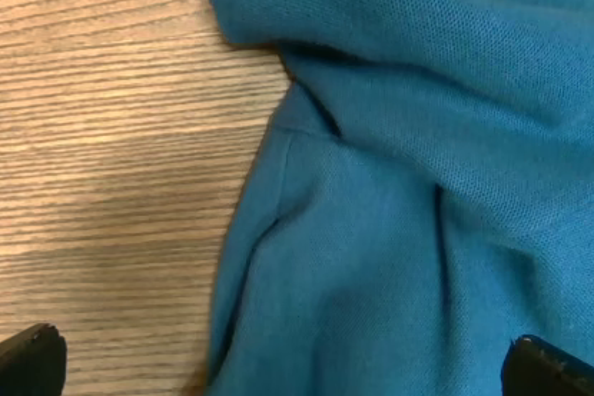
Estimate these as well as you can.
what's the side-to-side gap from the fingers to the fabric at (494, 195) 0.065 meters to the right
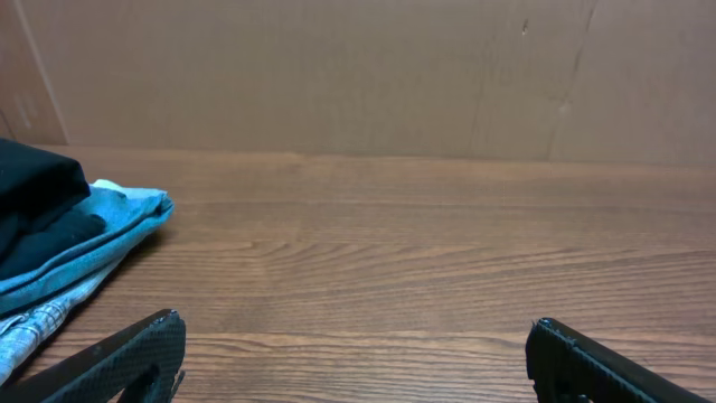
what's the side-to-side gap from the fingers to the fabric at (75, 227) 0.227 meters to the left
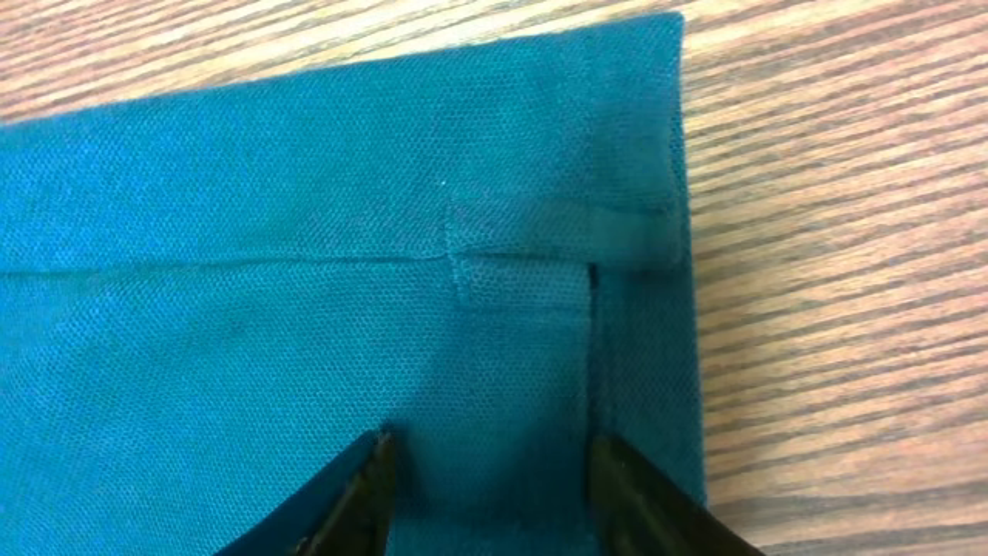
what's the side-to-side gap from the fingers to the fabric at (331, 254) 0.032 meters to the left
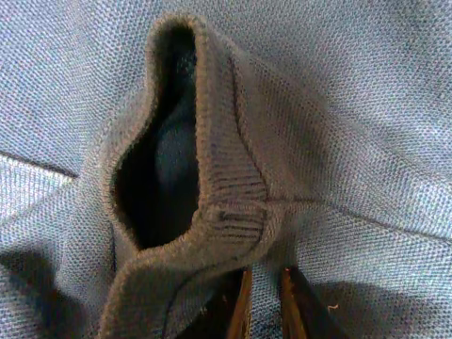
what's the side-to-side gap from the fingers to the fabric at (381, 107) 0.034 meters to the right
